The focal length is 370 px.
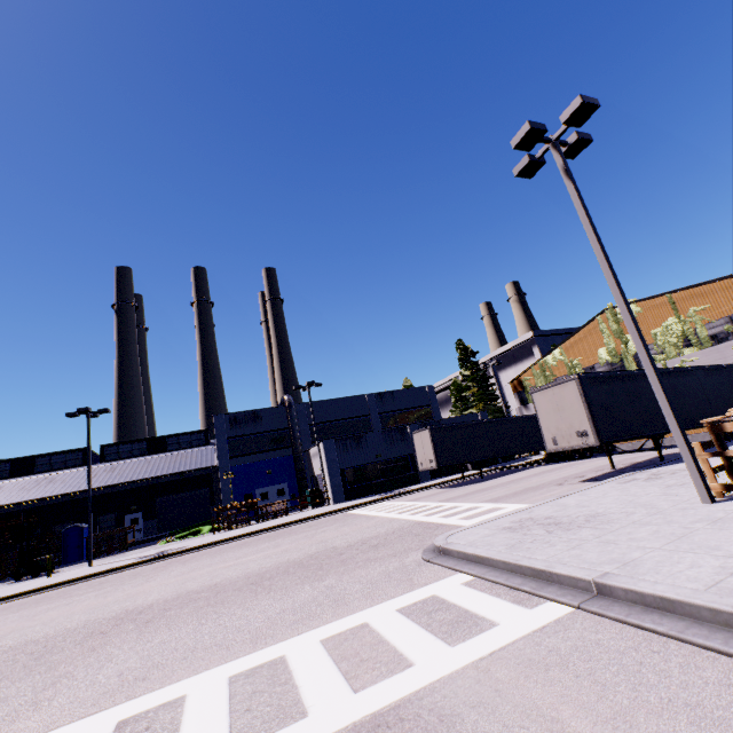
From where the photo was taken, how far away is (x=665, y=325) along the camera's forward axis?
81.6 ft

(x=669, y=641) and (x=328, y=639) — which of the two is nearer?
(x=669, y=641)

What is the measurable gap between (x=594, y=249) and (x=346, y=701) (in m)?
10.6

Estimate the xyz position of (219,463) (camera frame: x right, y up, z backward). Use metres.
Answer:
(-13.67, -8.99, -34.03)

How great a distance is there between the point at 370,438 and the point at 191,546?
15.4m

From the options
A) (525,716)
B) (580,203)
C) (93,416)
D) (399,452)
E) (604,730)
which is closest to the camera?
(604,730)

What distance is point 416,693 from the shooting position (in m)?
4.12

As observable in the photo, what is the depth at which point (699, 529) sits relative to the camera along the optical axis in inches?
252

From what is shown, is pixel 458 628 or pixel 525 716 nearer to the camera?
pixel 525 716

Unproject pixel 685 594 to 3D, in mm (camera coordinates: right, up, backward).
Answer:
(3791, -2715, -4355)

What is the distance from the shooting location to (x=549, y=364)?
3375cm

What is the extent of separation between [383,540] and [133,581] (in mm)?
11388

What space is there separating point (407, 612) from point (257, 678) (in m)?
2.53

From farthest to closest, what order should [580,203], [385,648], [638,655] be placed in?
[580,203] > [385,648] > [638,655]

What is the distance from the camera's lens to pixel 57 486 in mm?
32281

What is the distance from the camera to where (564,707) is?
11.3ft

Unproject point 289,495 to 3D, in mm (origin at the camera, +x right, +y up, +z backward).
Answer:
(-7475, -12458, -35438)

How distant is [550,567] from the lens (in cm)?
612

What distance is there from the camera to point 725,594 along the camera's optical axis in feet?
13.7

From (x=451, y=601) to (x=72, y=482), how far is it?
128 ft

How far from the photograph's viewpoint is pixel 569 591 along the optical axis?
5.61 meters

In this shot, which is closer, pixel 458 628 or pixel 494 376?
pixel 458 628

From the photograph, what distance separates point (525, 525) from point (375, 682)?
6.25 metres
